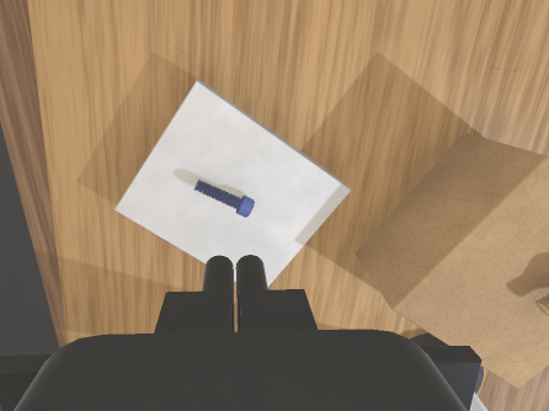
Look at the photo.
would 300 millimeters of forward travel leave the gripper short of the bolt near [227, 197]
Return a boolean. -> false
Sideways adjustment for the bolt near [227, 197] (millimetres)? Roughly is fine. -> 5 millimeters to the left
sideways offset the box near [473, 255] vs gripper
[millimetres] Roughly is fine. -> 161 millimeters to the right
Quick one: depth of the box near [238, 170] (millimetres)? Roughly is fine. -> 259 millimeters
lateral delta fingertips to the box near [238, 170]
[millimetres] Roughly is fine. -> 4 millimeters to the right
